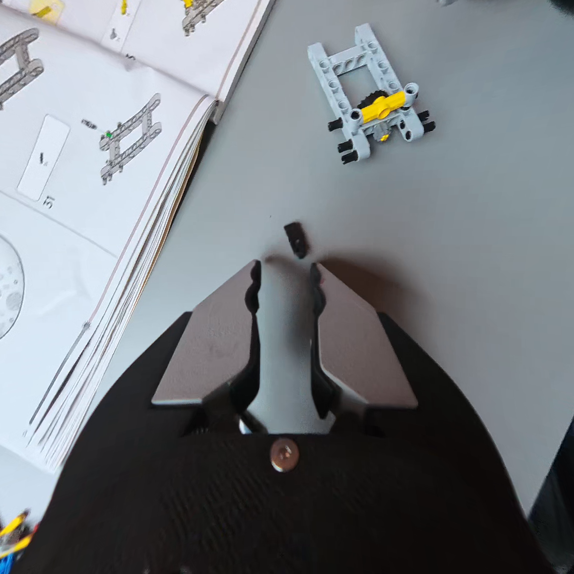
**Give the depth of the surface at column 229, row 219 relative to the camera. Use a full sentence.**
Along the camera's viewing axis, the surface at column 229, row 219 is 16.1 centimeters out.

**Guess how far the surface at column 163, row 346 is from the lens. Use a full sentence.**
The z-distance from the camera to the surface at column 163, row 346 is 7.9 centimeters.

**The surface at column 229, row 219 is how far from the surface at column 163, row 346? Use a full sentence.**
The direct distance between the surface at column 163, row 346 and the surface at column 229, row 219 works out to 10.4 centimeters.

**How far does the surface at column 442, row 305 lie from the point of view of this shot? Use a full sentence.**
The distance between the lens and the surface at column 442, row 305 is 15.2 centimeters.

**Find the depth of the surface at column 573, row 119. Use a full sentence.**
Looking through the camera, the surface at column 573, row 119 is about 15.2 centimeters away.

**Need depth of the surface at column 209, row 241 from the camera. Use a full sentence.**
The range from the camera to the surface at column 209, row 241 is 16.1 centimeters.

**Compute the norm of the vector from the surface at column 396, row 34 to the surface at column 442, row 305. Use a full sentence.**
As the crow flies, the surface at column 396, row 34 to the surface at column 442, row 305 is 18.0 centimeters.

